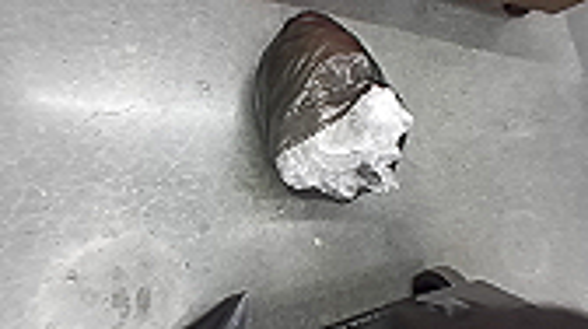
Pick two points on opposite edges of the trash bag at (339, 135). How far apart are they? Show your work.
Actual size ~ 37.0 cm
Edges: (275, 39), (376, 190)
Apparent size = sqrt((376 - 275)**2 + (190 - 39)**2) = 182 px
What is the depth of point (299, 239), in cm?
74.1
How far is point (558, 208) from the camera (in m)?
1.17
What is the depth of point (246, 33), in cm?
76.0
